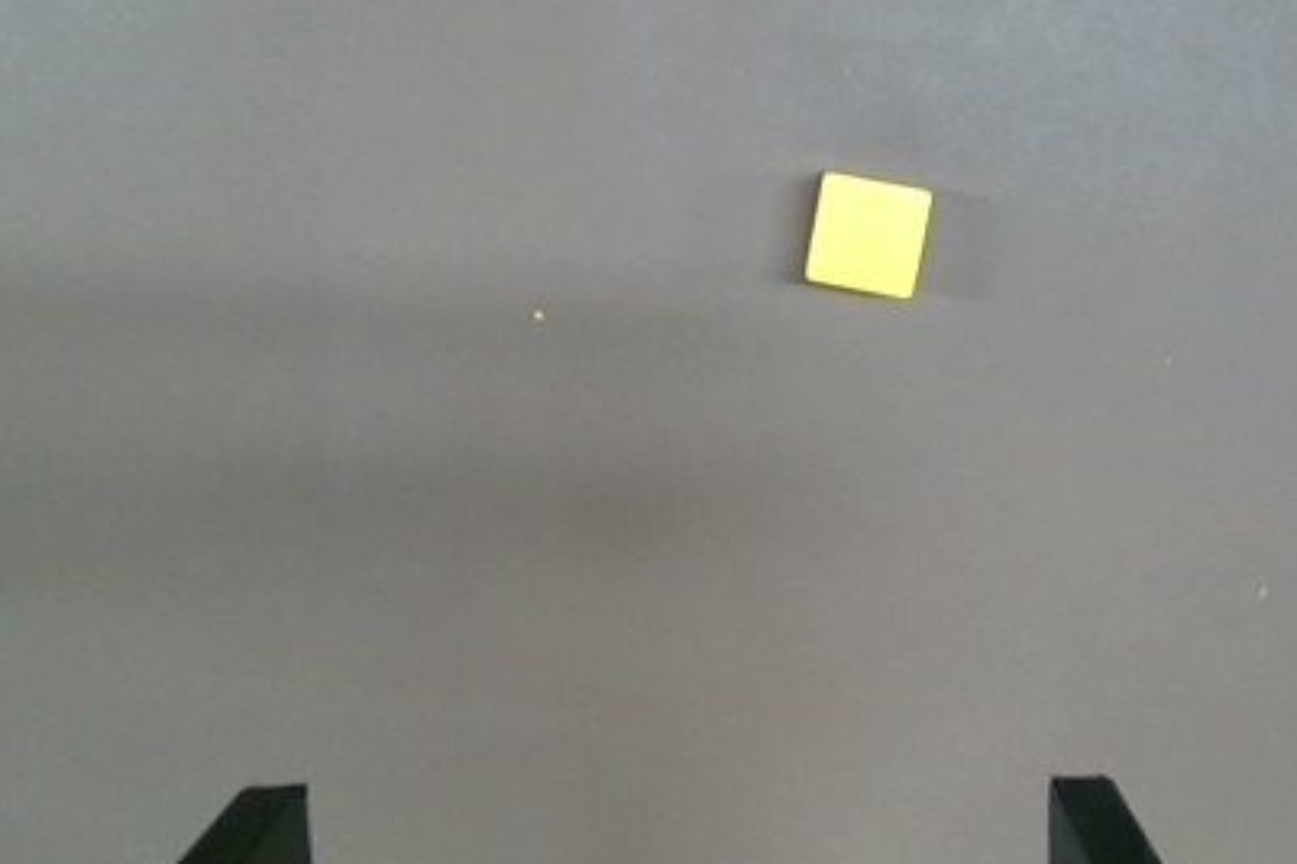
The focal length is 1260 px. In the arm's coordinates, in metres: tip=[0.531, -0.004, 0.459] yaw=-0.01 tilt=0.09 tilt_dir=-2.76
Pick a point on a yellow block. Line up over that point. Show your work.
Yellow block: pixel (868, 244)
Spot straight below the gripper: (807, 328)
Error right in the picture ~ 0.030 m
Error up in the picture ~ 0.045 m
Picture right, in the arm's axes = (cos(yaw), sin(yaw)) = (cos(-0.01), sin(-0.01)) = (1.000, -0.010)
Picture up, in the arm's axes = (-sin(yaw), cos(yaw)) = (0.010, 1.000)
Move = error right * picture right + error up * picture up = 0.030 * (1.000, -0.010) + 0.045 * (0.010, 1.000) = (0.030, 0.045) m
New position = tip + move = (0.531, -0.004) + (0.030, 0.045) = (0.561, 0.041) m
Length of the move = sqrt(0.030**2 + 0.045**2) = 0.054 m
Lined up already (within 0.02 m)? 0.054 >= 0.02, so no
